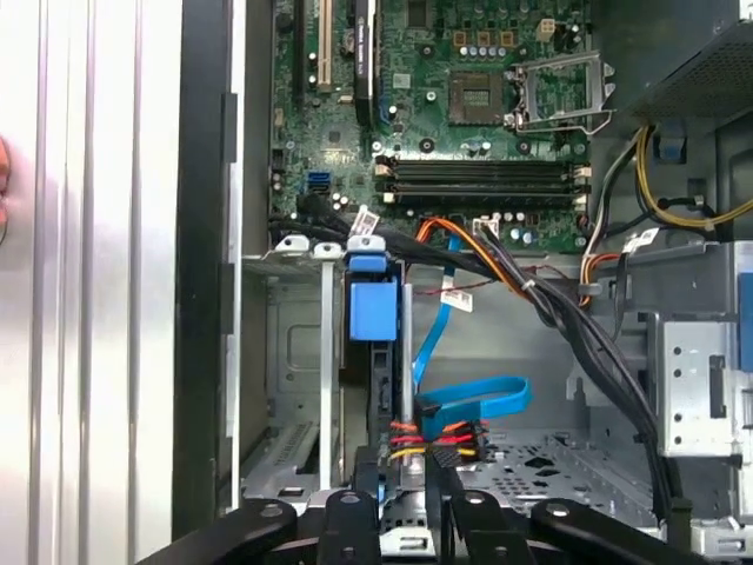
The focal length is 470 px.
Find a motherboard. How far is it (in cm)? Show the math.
Position in the image: (398, 118)
Opposite edges: (273, 126), (582, 126)
Size in the image = 582 - 273 = 309 px
Physical size ≈ 23.6 cm
Depth = focal length * physical size / size in the image = 470 * 23.6 / 309 = 35.9 cm
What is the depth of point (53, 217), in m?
0.38
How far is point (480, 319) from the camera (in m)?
0.37
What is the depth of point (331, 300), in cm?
21.8
